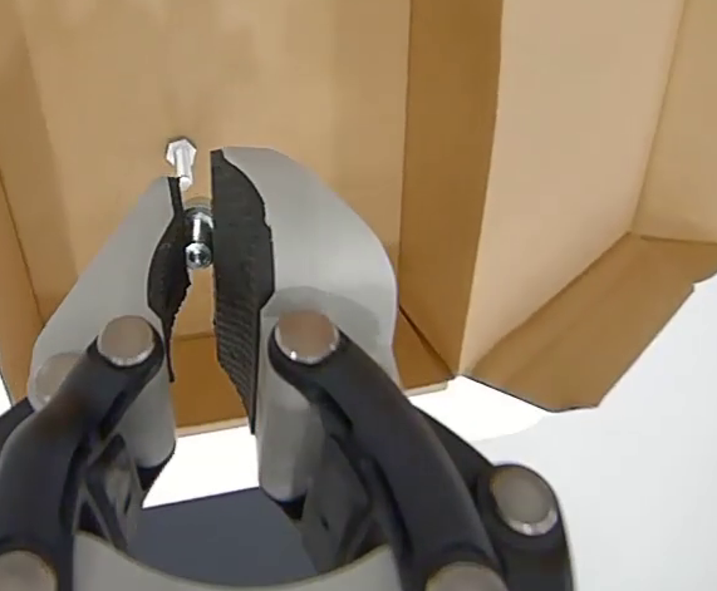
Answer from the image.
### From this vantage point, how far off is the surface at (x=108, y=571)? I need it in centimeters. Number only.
6.2

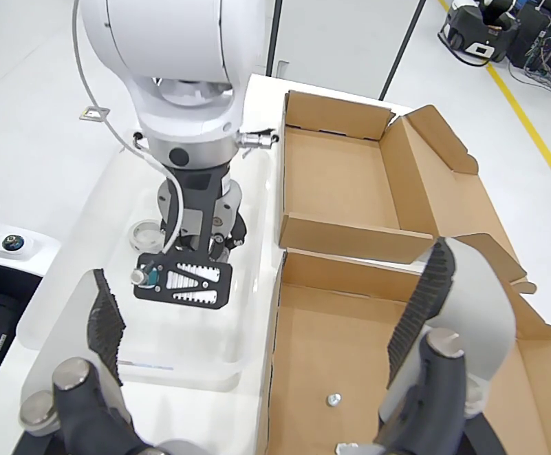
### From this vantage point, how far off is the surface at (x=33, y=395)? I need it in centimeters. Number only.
7.3

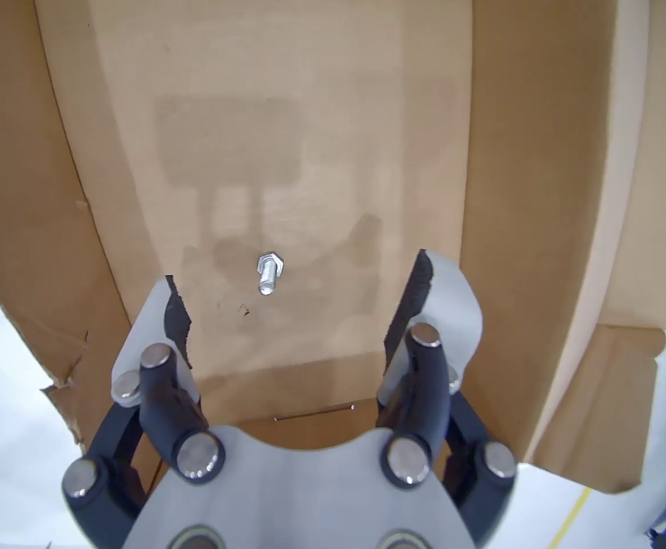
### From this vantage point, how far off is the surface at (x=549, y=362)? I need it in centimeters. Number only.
13.4

